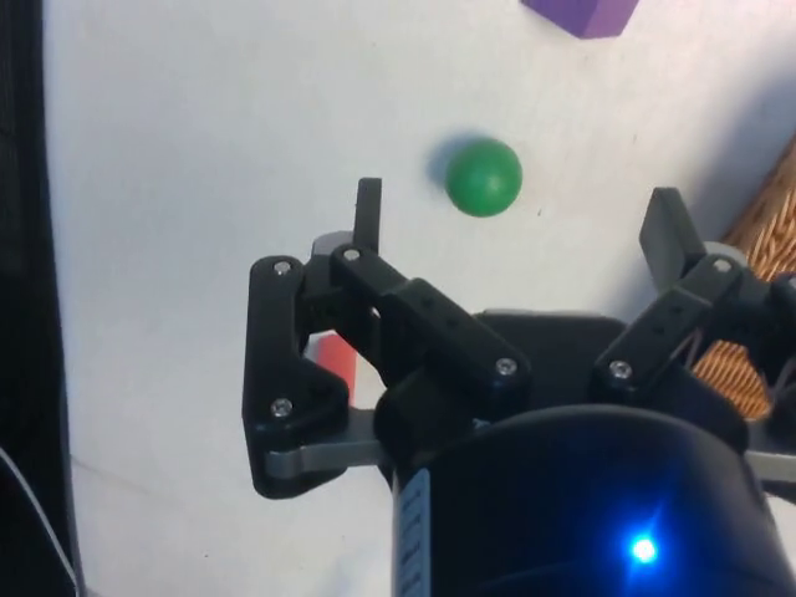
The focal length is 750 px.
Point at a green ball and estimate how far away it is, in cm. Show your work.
Pixel: (485, 173)
Opposite edges: (445, 177), (521, 177)
Size in the image = 521 - 445 = 76 px
Real size ~ 4.2 cm
Depth = focal length * real size / size in the image = 750 * 4.2 / 76 = 41.4 cm
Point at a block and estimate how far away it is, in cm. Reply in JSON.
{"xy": [590, 19], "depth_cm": 36.7}
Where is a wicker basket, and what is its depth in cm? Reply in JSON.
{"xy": [764, 233], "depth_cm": 40.5}
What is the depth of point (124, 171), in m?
0.456
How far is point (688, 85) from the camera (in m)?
0.420
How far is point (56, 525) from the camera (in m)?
0.677
